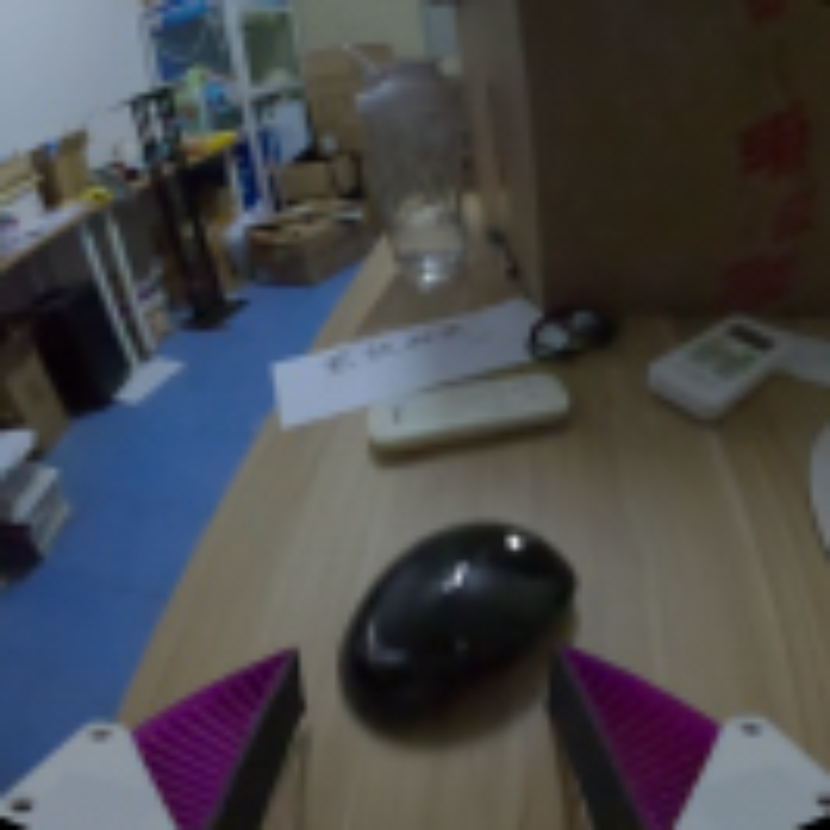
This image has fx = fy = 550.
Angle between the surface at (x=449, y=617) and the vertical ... 71°
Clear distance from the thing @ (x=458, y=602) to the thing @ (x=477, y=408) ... 9.4 cm
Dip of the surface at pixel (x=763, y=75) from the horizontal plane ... 90°
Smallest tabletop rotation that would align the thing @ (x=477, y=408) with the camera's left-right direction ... 7°
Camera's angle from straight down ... 55°
